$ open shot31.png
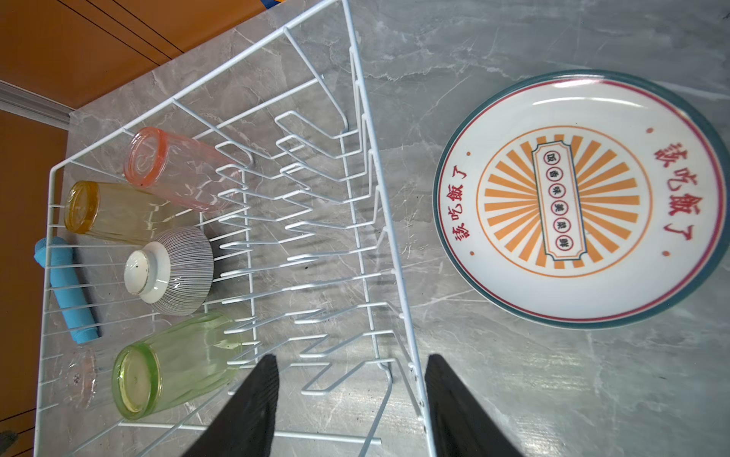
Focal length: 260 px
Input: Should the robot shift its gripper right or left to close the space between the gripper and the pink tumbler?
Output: left
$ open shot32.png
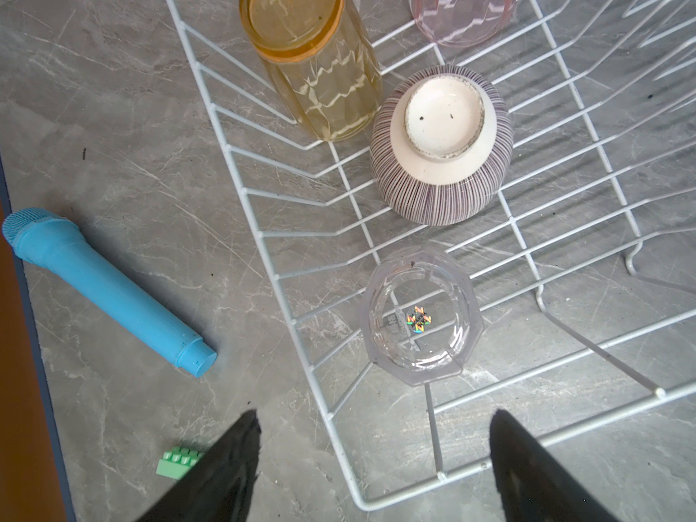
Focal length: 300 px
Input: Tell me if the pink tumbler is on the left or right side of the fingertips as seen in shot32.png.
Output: right
